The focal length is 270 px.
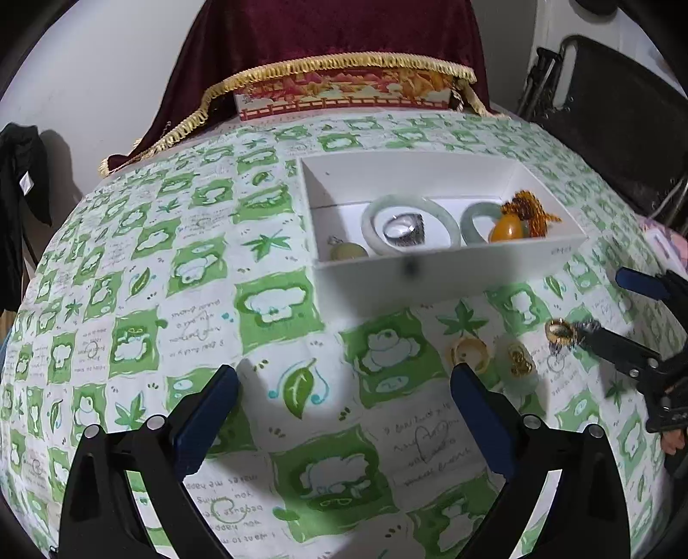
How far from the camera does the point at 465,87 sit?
0.37 metres

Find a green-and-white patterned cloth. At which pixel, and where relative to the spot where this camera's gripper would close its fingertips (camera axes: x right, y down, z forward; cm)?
(275, 310), offset (-3.7, -2.5, 0.6)

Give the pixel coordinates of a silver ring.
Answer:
(404, 229)

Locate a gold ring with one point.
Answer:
(468, 351)

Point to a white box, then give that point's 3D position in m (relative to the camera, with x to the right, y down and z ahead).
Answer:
(447, 275), at (0.050, -0.008, 0.122)

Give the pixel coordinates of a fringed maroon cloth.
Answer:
(336, 34)

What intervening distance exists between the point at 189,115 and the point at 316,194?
0.35m

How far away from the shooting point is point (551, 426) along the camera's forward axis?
0.10 meters

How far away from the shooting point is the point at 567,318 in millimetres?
134

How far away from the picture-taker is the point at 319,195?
6.92 inches

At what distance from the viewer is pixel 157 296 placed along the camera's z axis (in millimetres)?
138

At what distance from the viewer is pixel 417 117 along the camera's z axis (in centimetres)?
33.3

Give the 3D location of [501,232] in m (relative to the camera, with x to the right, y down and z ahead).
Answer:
(0.106, -0.040, 0.154)

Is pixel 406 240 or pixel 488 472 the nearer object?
pixel 488 472

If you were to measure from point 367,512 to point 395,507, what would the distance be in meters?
0.01

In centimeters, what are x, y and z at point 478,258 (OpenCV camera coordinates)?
(6.4, -1.6, 11.5)

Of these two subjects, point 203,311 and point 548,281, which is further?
point 548,281

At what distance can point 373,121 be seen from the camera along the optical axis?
11.75 inches

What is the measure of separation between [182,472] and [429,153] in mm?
214

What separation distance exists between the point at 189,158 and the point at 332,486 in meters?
0.36

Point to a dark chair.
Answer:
(615, 112)

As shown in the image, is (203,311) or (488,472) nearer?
(488,472)

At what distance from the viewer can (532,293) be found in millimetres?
147
